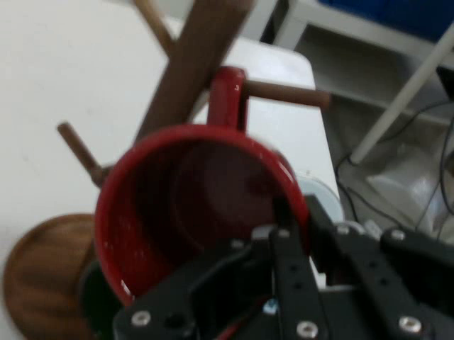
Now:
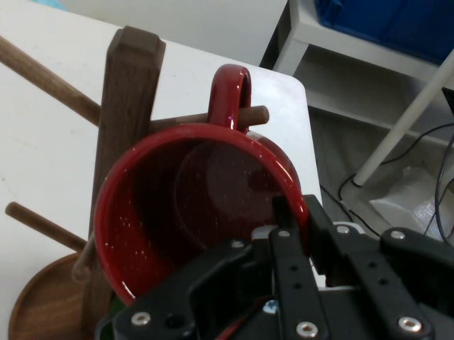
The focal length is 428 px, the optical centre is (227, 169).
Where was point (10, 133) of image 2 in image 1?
[28, 113]
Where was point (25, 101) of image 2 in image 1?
[39, 81]
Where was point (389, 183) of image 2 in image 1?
[385, 161]
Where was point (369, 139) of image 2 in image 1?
[364, 118]
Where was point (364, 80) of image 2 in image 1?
[359, 59]
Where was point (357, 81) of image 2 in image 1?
[352, 60]
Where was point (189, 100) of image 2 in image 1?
hidden
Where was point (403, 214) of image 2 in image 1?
[399, 191]
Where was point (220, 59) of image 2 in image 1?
hidden
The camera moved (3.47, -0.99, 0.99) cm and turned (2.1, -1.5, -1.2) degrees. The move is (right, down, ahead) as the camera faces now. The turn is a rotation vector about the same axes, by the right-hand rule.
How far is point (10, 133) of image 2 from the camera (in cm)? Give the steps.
Match in image 1: (28, 113)
Lens distortion: small
Corrected for the turn = (28, 113) rotated by (-2.1, 1.5, 1.2) degrees = (43, 125)
Shift in x = 43 − 10 = 33 px
Pixels from centre = 43 − 227 = -184 px
Depth = (focal length × move right − pixels from centre × move ahead) / shift = (428 × 3.47 − (-184) × 0.99) / 33 = (1485.16 − (-182.16)) / 33 = 1667.32 / 33 = 50.5 cm
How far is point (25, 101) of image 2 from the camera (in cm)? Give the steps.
Match in image 1: (39, 81)
Lens distortion: small
Corrected for the turn = (39, 81) rotated by (-2.1, 1.5, 1.2) degrees = (55, 94)
Shift in x = 55 − 25 = 30 px
Pixels from centre = 55 − 227 = -172 px
Depth = (focal length × move right − pixels from centre × move ahead) / shift = (428 × 3.47 − (-172) × 0.99) / 30 = (1485.16 − (-170.28)) / 30 = 1655.44 / 30 = 55.2 cm
